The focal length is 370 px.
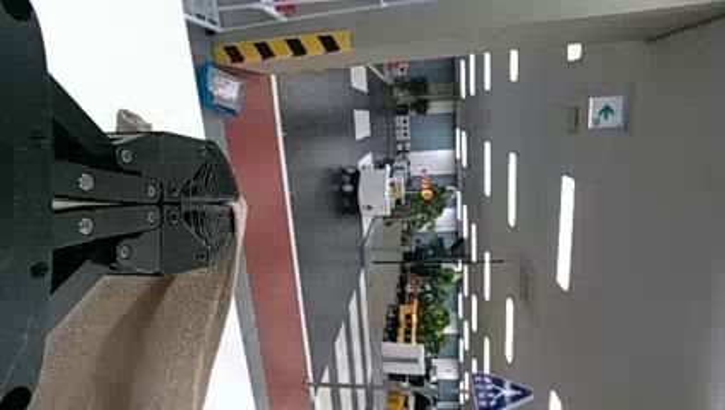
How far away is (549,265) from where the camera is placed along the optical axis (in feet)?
14.944

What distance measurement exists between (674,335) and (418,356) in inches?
211.85

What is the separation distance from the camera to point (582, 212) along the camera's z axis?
3584mm

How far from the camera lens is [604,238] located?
3.169 metres

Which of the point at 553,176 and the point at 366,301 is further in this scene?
the point at 366,301

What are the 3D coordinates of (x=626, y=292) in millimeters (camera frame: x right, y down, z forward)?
(2042, 694, 2837)

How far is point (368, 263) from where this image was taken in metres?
7.100

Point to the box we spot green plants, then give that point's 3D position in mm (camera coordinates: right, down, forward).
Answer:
(436, 315), at (2145, 3234, 10690)

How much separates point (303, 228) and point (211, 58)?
6.267 feet

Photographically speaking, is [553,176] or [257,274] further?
[553,176]

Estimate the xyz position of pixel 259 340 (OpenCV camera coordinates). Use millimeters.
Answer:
(-725, 964, 2585)

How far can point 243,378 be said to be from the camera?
729 millimetres

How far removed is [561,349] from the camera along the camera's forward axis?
13.990ft

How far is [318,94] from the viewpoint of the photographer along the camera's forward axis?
444.0cm

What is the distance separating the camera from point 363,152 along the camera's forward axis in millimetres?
7524

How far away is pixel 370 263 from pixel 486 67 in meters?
4.962

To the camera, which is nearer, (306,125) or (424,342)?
(306,125)

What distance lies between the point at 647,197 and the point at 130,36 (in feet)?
10.057
